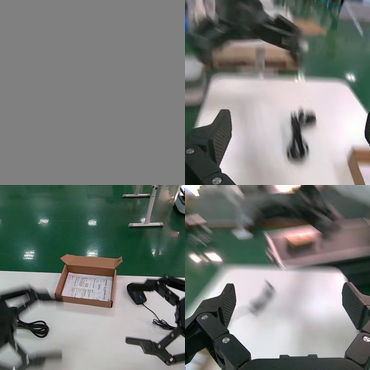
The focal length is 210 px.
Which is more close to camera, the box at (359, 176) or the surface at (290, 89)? The box at (359, 176)
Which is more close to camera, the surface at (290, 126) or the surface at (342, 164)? The surface at (342, 164)
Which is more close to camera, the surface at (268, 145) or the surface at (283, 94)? The surface at (268, 145)
